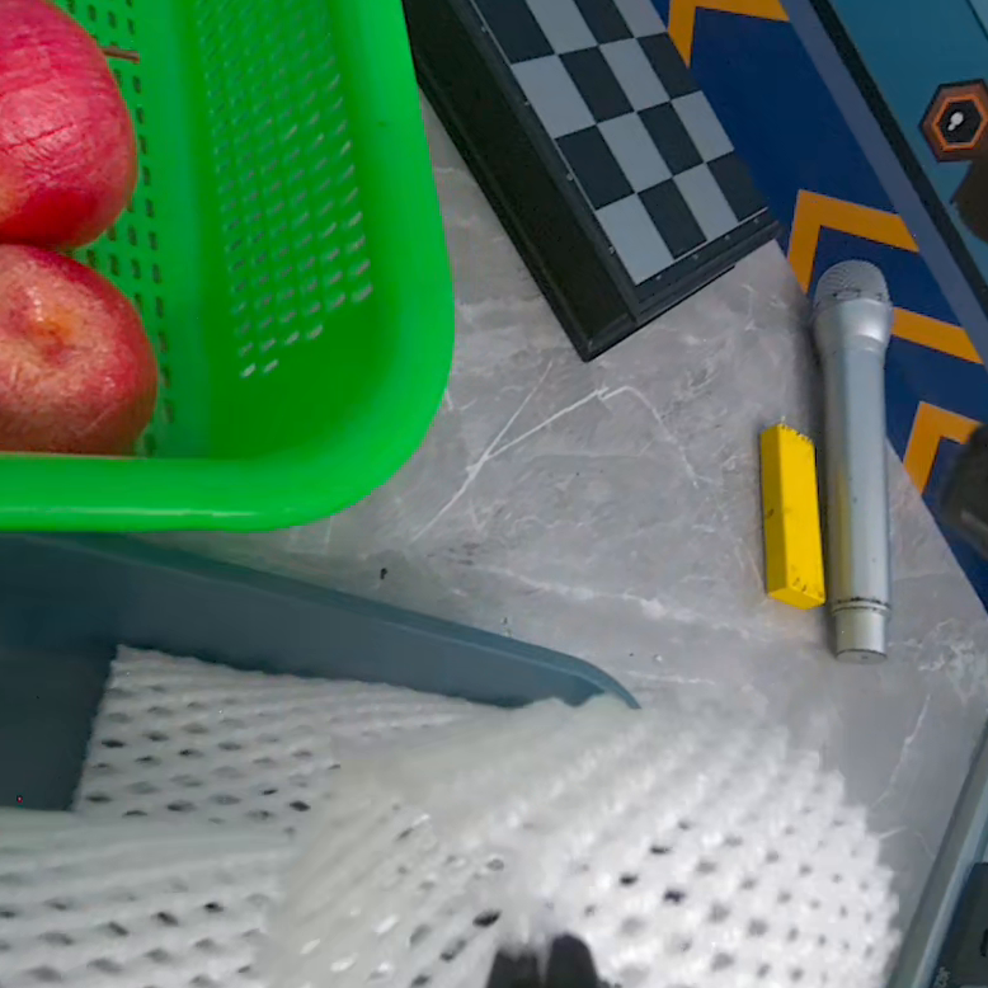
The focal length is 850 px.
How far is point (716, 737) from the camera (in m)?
0.12
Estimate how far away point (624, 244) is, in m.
0.39
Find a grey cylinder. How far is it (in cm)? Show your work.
Pixel: (848, 301)
Edges: (852, 260), (852, 659)
Apparent size = 659 − 260 = 399 px
Physical size ≈ 22.7 cm
Depth = focal length × physical size ÷ apparent size = 850 × 22.7 ÷ 399 = 48.4 cm
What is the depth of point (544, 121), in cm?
38.2
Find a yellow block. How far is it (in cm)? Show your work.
Pixel: (790, 480)
Edges: (786, 425), (797, 606)
Apparent size = √((797 − 786)² + (606 − 425)²) = 181 px
Physical size ≈ 9.4 cm
Depth = focal length × physical size ÷ apparent size = 850 × 9.4 ÷ 181 = 44.1 cm
